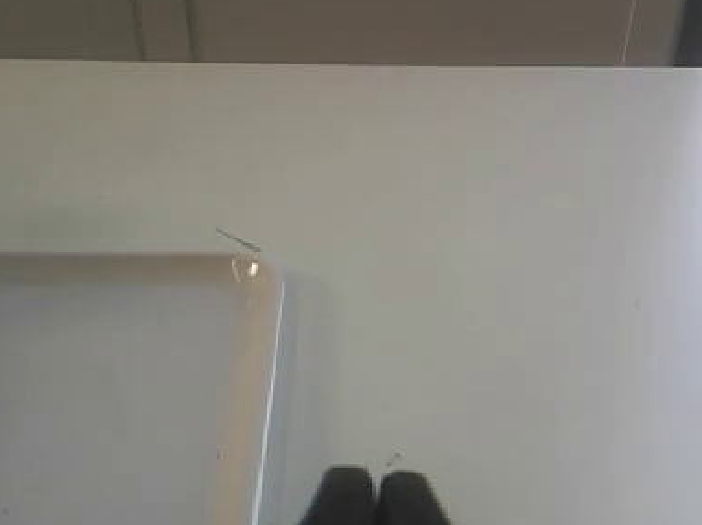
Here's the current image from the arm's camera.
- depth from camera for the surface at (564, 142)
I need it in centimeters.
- Around 57.3 centimeters
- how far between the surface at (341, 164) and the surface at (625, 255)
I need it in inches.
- Around 7.1 inches
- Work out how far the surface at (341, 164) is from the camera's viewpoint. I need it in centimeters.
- Around 55.2 centimeters
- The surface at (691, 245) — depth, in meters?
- Around 0.470 meters
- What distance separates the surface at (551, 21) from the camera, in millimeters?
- Around 862 millimeters
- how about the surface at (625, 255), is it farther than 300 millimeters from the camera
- Yes
